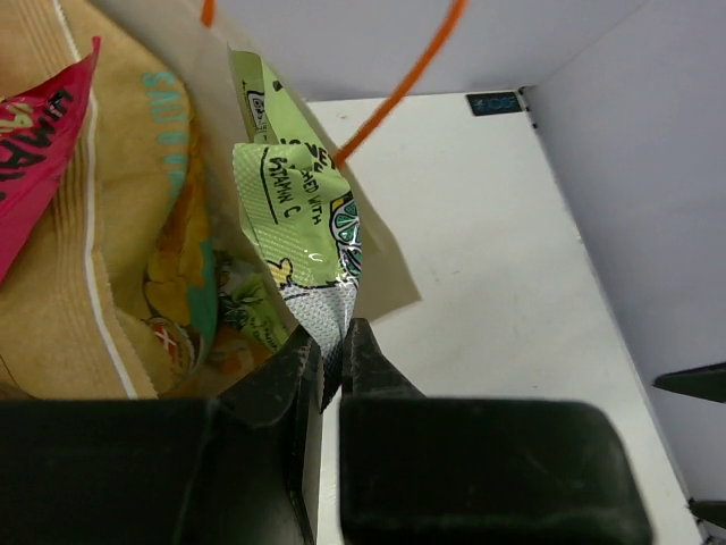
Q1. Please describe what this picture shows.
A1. A dark gripper holds a light green packet above a white surface, beside a bag with an orange cord and several colourful snack packages.

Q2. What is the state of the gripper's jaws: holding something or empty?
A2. Holding something

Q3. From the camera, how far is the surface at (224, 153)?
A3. The depth is 21.7 cm.

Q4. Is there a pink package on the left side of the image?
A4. Yes, a pink package is visible on the left side.

